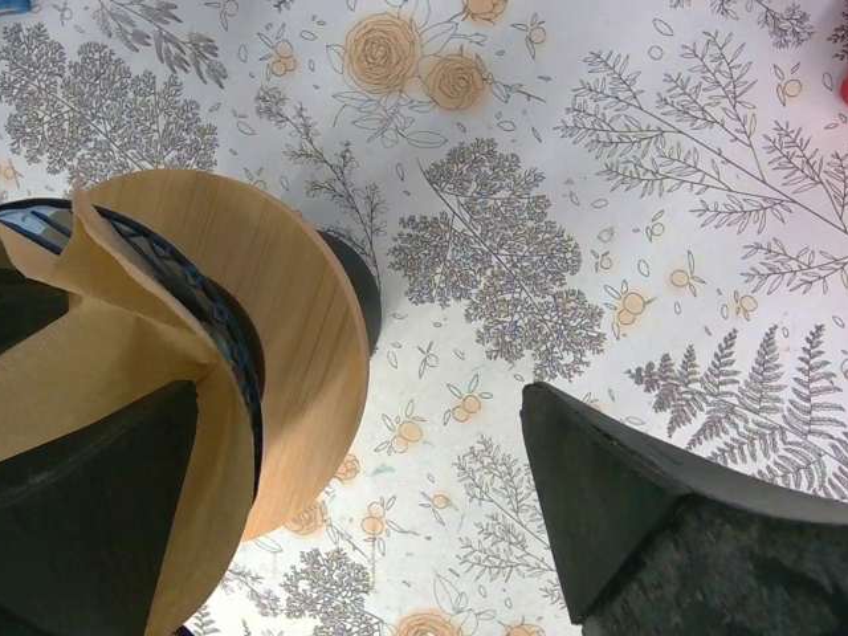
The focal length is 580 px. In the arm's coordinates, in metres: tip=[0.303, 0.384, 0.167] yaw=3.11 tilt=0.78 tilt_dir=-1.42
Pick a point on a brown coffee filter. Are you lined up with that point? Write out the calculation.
Brown coffee filter: pixel (60, 370)
Where the gripper would land, going straight down: (368, 381)
Gap right in the picture: about -0.070 m
Gap up in the picture: about 0.008 m
Picture right, in the arm's axes = (cos(yaw), sin(yaw)) = (cos(3.11), sin(3.11)) = (-1.000, 0.032)
Picture up, in the arm's axes = (-sin(yaw), cos(yaw)) = (-0.032, -1.000)
Move = gap right * picture right + gap up * picture up = -0.070 * (-1.000, 0.032) + 0.008 * (-0.032, -1.000) = (0.070, -0.010) m
New position = tip + move = (0.303, 0.384) + (0.070, -0.010) = (0.373, 0.374) m
Length of the move = sqrt(0.070^2 + (-0.010)^2) = 0.071 m
Lined up (within 0.02 m)? 0.071 >= 0.02, so no
